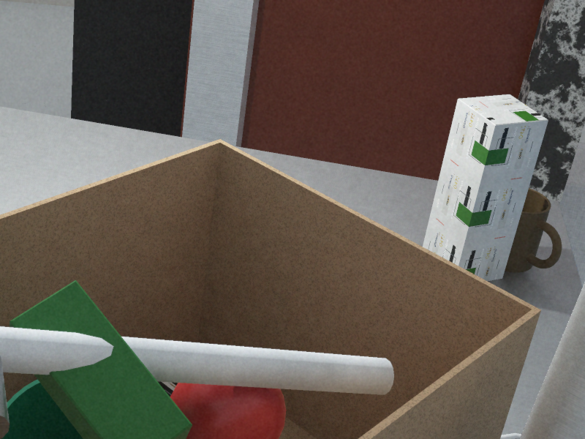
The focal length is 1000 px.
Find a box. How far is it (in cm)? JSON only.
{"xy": [484, 183], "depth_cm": 101.9}
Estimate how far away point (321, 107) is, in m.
2.192
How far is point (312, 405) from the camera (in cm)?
83.2
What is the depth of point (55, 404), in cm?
63.5
